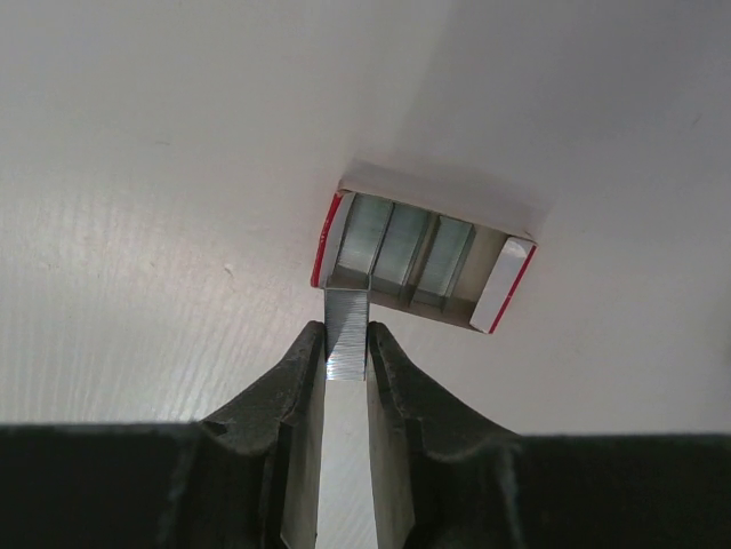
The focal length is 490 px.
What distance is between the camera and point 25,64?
0.15m

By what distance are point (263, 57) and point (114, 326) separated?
122mm

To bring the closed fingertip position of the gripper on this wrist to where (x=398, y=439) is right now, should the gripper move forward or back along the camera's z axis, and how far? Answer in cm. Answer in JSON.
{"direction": "back", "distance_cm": 8.5}

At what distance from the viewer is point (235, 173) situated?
0.16 metres

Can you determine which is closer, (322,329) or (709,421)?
(322,329)

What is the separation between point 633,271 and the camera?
0.17 metres

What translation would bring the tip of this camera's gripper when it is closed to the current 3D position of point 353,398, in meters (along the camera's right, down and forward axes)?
(0.001, 0.035, 0.058)

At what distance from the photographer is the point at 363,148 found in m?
0.16

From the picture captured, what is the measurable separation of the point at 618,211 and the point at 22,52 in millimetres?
198

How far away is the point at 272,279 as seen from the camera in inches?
7.18

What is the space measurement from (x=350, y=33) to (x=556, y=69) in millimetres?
62

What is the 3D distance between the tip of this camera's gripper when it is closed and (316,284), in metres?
0.03

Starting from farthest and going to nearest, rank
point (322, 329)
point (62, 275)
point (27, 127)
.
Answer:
point (62, 275) > point (27, 127) > point (322, 329)

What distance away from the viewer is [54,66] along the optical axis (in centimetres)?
15.0

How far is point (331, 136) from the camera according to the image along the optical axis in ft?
0.52

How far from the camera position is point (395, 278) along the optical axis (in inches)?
7.07

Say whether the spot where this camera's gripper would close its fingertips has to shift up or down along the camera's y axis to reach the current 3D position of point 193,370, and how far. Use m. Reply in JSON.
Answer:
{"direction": "down", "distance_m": 0.023}

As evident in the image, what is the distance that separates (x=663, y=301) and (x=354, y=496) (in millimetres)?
159

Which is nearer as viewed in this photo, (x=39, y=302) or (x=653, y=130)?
(x=653, y=130)

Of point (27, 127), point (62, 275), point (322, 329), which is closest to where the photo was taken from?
point (322, 329)

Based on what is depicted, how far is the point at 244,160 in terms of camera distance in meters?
0.16

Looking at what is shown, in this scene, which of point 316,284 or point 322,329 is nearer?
point 322,329

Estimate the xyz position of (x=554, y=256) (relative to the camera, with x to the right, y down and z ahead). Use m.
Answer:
(0.066, -0.006, 0.174)

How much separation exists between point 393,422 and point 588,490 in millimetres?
46

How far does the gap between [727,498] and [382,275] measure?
14.9 centimetres

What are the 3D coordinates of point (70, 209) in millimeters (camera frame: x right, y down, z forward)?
(-106, -23, 172)

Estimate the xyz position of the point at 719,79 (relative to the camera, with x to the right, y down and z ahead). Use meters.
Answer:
(0.104, -0.057, 0.145)
